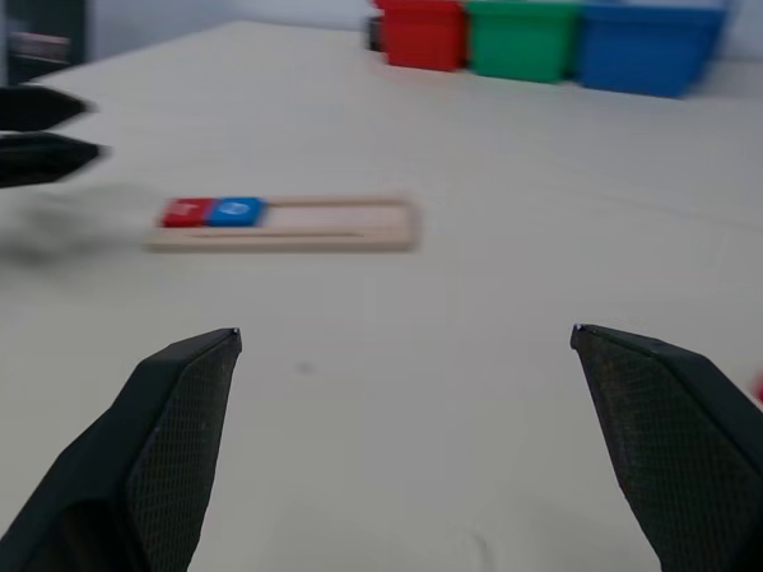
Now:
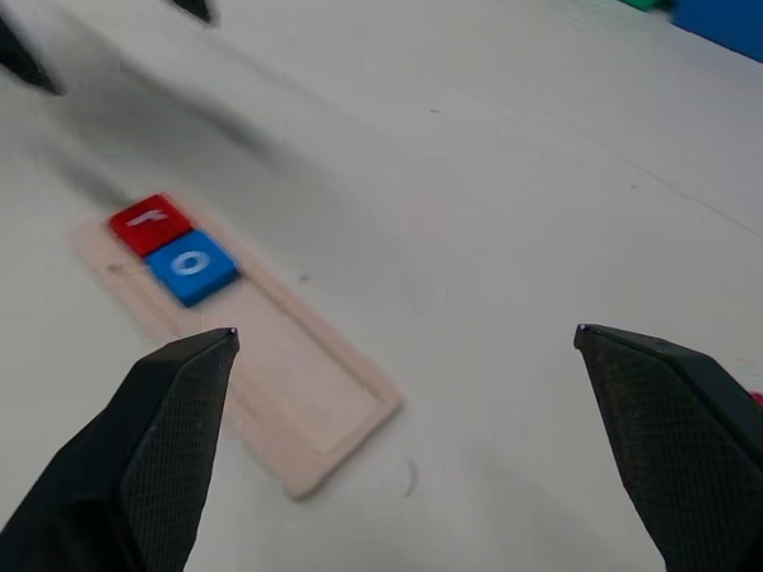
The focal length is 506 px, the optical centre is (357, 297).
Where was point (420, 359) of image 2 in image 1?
[408, 343]
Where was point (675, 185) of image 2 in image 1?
[578, 166]
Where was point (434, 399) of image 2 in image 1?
[432, 369]
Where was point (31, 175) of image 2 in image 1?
[5, 299]
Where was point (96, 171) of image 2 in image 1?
[66, 281]
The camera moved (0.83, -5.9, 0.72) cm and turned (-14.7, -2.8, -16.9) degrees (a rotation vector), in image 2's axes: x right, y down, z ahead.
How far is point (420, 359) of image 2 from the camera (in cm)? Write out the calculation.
Same point in image 1: (408, 343)
Lens distortion: small
Corrected for the turn = (408, 343) rotated by (14.7, 2.8, 16.9) degrees = (437, 231)
Disparity in y = 231 − 359 = -128 px
Pixels from centre = 231 − 297 = -66 px
Depth = (focal length × move down − pixels from centre × move ahead) / disparity = (506 × (-5.9) − (-66) × 0.72) / (-128) = (-2985.4 − (-47.52)) / (-128) = -2937.88 / (-128) = 23.0 cm
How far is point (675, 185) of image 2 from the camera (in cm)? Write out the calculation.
Same point in image 1: (578, 166)
Lens distortion: small
Corrected for the turn = (578, 166) rotated by (14.7, 2.8, 16.9) degrees = (682, 97)
Disparity in y = 97 − 185 = -88 px
Pixels from centre = 97 − 297 = -200 px
Depth = (focal length × move down − pixels from centre × move ahead) / disparity = (506 × (-5.9) − (-200) × 0.72) / (-88) = (-2985.4 − (-144)) / (-88) = -2841.4 / (-88) = 32.3 cm
